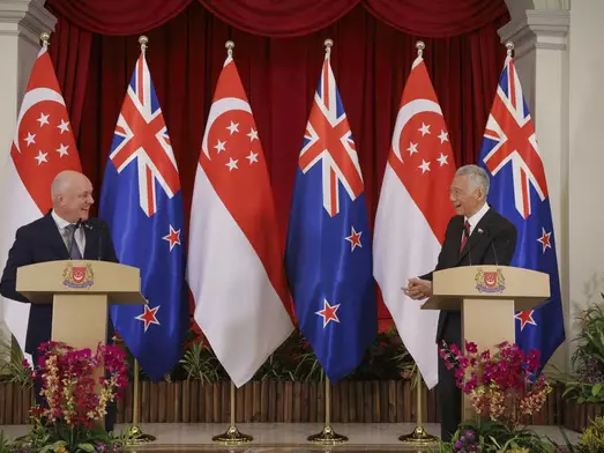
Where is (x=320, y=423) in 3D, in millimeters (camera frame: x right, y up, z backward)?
(116, -1236, -6257)

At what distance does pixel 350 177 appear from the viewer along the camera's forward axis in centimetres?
594

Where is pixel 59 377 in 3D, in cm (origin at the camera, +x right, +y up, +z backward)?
(-95, -59, -388)

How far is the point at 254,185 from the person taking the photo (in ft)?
19.4

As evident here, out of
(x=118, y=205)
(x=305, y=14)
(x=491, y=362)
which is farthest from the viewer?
(x=305, y=14)

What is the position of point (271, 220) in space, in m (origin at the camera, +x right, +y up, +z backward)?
(-0.18, 0.04, -5.96)

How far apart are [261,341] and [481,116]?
103 inches

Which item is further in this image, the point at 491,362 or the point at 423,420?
the point at 423,420

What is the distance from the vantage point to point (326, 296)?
5.81 m

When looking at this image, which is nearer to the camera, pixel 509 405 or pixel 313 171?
pixel 509 405

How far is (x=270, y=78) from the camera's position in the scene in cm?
750

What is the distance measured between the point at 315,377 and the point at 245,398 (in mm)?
487

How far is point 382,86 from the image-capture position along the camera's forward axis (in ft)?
24.8

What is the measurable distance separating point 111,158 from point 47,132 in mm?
452

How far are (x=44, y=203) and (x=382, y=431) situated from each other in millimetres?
2449

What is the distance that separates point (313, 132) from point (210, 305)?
120 centimetres

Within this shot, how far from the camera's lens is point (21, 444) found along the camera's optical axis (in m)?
4.28

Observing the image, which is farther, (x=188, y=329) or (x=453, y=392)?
(x=188, y=329)

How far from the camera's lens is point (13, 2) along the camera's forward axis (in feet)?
20.7

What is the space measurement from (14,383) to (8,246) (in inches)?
32.5

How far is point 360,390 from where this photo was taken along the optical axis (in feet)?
20.8

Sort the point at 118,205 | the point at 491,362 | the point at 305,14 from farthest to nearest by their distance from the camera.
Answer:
the point at 305,14 → the point at 118,205 → the point at 491,362

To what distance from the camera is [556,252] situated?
20.6 ft
